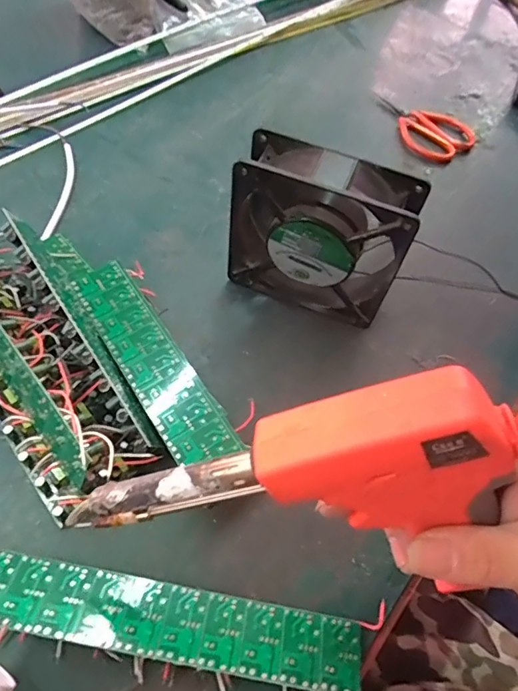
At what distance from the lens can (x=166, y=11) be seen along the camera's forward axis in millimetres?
600

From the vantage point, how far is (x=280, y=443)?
18.2cm

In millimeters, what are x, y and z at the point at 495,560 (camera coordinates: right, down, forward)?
(92, 84, 194)

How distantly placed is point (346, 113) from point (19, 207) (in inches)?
13.61

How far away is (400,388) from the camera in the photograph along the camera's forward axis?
17.3cm

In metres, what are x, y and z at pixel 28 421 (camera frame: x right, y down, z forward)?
(-0.142, 0.047, 0.308)

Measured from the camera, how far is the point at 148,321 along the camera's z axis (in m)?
0.338

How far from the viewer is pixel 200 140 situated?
19.91 inches

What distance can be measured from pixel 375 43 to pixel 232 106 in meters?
0.262

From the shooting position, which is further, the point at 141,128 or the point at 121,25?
the point at 121,25

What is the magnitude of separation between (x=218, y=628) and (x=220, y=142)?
17.00 inches

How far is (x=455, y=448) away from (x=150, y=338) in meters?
0.221

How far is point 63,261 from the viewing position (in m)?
0.382

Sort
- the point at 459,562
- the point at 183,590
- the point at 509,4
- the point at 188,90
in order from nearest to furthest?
the point at 459,562 < the point at 183,590 < the point at 188,90 < the point at 509,4

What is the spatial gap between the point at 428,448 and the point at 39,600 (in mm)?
213

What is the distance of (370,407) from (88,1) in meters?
0.612

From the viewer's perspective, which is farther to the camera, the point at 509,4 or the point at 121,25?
the point at 509,4

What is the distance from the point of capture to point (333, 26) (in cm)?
68.7

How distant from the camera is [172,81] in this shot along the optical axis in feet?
1.829

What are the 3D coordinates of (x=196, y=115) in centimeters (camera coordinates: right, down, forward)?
(-6.6, -24.3, 52.6)

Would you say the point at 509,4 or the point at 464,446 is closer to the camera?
the point at 464,446

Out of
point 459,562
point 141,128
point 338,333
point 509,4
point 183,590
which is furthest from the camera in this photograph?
point 509,4

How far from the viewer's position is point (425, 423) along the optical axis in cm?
16.1
